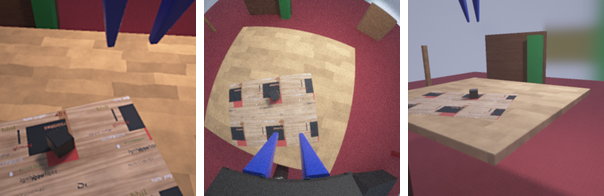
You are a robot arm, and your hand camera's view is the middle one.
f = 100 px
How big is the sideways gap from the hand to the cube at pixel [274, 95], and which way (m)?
0.075 meters left
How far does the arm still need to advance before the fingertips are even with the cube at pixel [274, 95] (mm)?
303 millimeters
